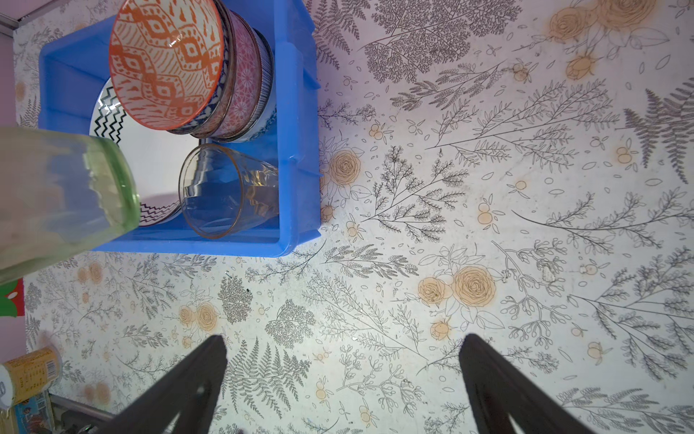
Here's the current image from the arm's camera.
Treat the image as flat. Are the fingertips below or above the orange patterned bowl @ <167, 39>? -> below
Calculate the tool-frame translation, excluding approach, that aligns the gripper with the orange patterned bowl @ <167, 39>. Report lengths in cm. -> left: 16.9, up: 12.1
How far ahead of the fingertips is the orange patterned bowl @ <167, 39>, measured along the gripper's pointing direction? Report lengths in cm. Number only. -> 22.4
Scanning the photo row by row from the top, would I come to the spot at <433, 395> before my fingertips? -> no
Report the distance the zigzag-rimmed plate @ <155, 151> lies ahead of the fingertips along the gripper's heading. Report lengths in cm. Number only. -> 29.7
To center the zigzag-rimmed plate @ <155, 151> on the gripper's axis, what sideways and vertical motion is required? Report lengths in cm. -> left: 27.1, up: 0.1
